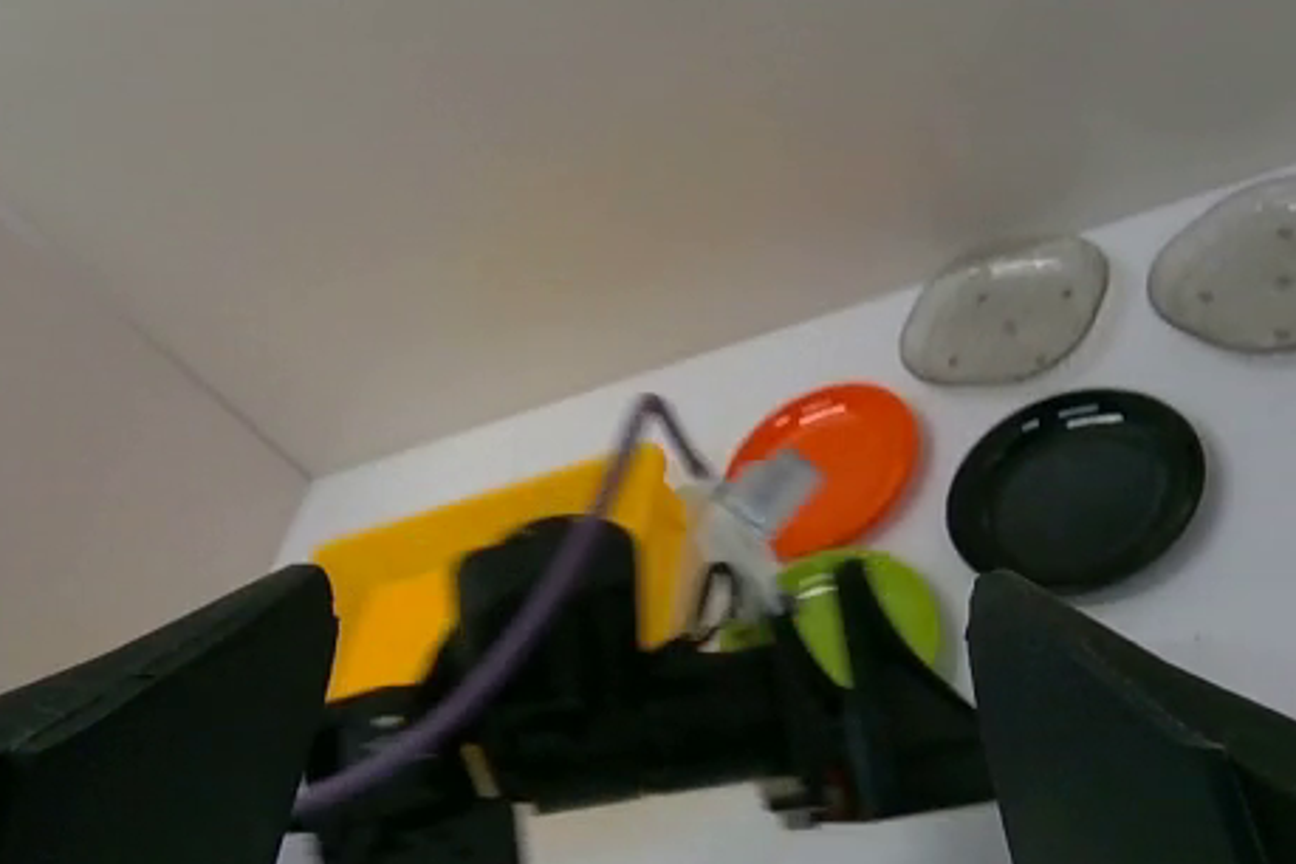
If the robot grabbed at the view's centre and missed the green plate @ (919,608), on which side of the green plate @ (919,608) did that attempt land, left or right?
=> left
Which edge of the photo, left or right, is the green plate @ (919,608) nearer to?
=> right
